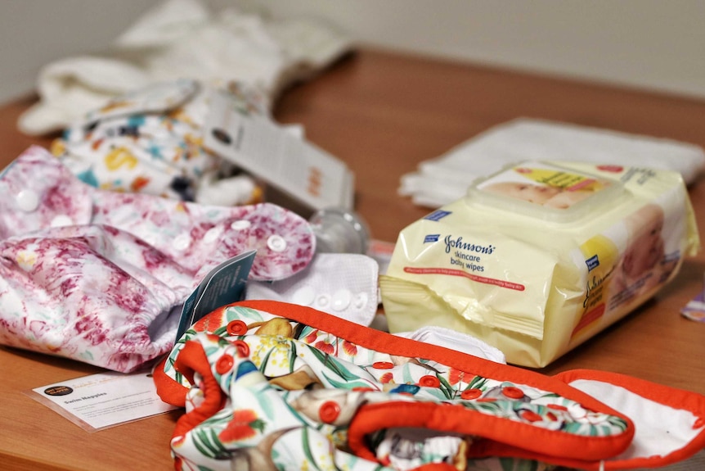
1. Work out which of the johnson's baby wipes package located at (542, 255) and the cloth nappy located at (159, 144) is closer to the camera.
The johnson's baby wipes package.
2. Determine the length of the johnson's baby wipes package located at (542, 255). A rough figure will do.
About 0.19 m.
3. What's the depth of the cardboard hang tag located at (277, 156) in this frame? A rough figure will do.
About 0.95 m.
